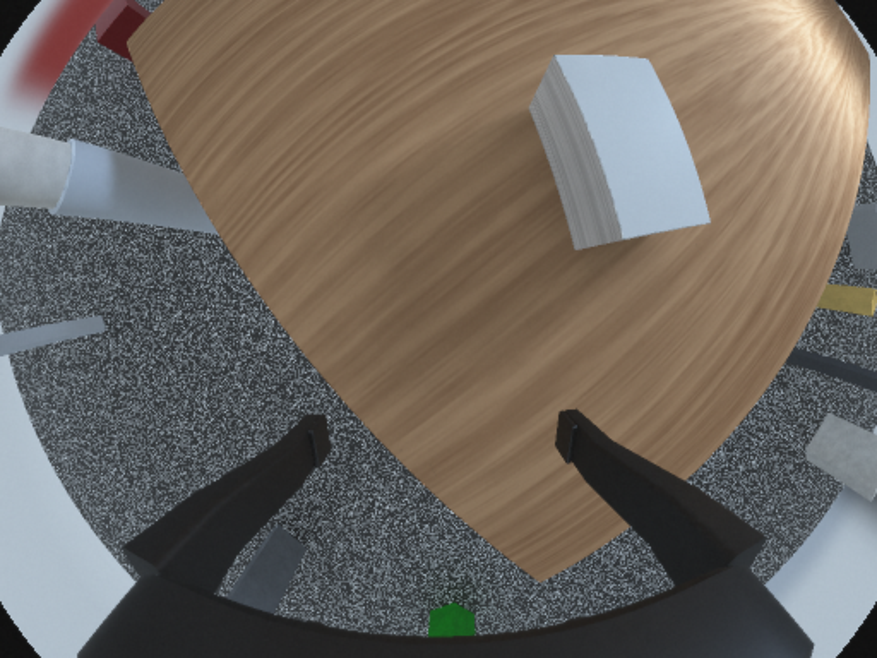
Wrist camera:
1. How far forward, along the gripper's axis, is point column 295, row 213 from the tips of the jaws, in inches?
It's 2.2 in.
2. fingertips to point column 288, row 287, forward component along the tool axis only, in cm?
Looks like 5.4 cm.
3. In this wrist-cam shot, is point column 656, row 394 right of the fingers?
Yes
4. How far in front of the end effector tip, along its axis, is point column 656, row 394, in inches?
1.8 in.
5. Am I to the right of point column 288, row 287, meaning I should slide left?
Yes
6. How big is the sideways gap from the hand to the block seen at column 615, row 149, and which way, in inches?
Close to 2.8 in to the right.
